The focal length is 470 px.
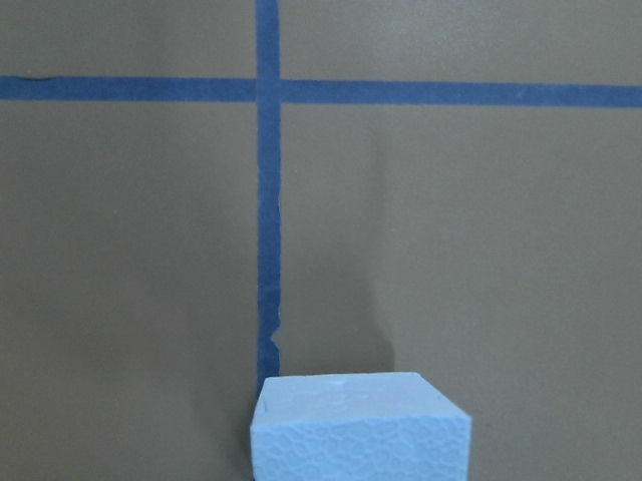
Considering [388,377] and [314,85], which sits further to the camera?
[314,85]

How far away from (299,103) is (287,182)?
0.111 feet

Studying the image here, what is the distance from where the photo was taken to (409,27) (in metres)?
0.200

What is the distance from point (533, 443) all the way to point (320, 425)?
12.5cm

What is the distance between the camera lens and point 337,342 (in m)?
0.200

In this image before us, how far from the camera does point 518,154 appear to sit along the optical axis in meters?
0.203

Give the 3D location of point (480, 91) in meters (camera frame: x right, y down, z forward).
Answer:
(0.069, -0.065, 0.202)

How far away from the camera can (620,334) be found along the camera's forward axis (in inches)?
8.20

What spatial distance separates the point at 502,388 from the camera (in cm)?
20.5

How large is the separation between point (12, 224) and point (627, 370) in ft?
0.898

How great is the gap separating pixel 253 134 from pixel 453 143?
0.086m

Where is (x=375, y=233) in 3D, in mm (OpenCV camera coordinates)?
(24, -4, 200)

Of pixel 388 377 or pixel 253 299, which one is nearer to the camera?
pixel 388 377

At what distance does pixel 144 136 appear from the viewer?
0.635ft

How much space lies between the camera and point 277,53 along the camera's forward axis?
0.196m

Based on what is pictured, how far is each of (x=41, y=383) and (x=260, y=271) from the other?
102mm

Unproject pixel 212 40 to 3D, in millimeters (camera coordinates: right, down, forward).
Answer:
(-45, -84, 194)

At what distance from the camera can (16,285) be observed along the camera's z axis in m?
0.192

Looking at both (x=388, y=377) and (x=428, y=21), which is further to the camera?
(x=428, y=21)

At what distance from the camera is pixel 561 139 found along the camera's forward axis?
0.671 feet

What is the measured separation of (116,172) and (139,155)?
12 mm
